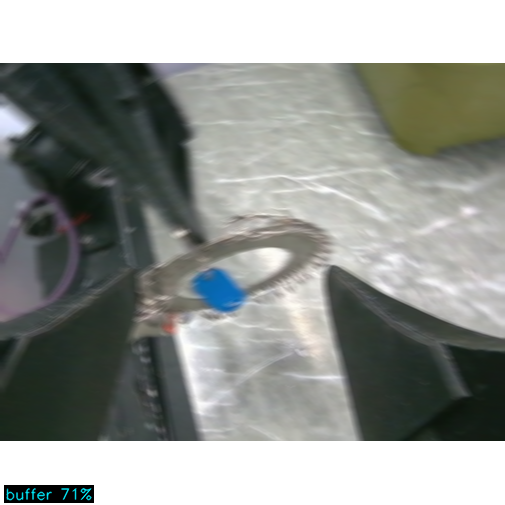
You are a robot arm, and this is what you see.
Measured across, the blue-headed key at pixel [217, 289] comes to 2 cm.
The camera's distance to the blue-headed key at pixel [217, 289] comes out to 20 cm.
